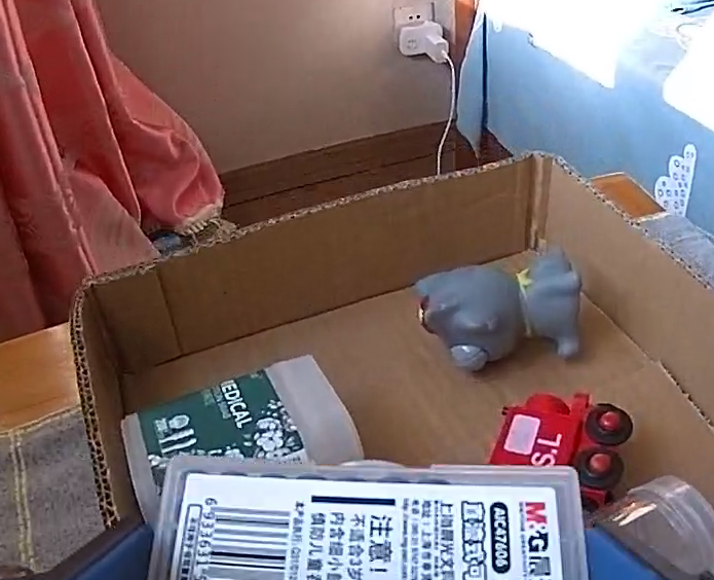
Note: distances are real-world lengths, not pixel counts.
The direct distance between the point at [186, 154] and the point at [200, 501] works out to 1128 millimetres.
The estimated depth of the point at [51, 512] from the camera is 322 millimetres.
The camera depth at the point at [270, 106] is 1473 millimetres.
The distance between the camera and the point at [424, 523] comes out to 141 millimetres.
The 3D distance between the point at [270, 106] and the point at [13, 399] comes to 1169 millimetres.
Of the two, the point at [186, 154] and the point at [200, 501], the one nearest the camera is the point at [200, 501].
